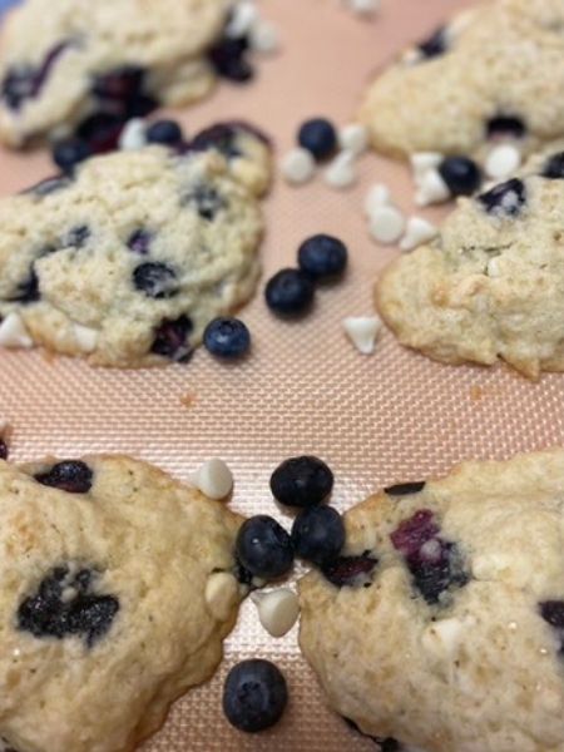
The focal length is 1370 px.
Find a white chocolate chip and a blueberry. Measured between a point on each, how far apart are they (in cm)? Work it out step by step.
White chocolate chip: at (277, 611), depth ≈ 27.2 cm
Blueberry: at (255, 696), depth ≈ 26.5 cm
Offset in the image plane ≈ 1.6 cm
Depth offset = 27.2 - 26.5 = 0.7 cm
Total distance = √(offset in the image plane² + depth offset²) = √(1.6² + 0.7²) = 1.7 cm
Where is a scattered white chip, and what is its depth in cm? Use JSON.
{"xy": [222, 594], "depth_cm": 27.1}
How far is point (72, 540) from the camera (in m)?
0.264
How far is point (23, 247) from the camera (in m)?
0.306
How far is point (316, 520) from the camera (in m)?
0.274
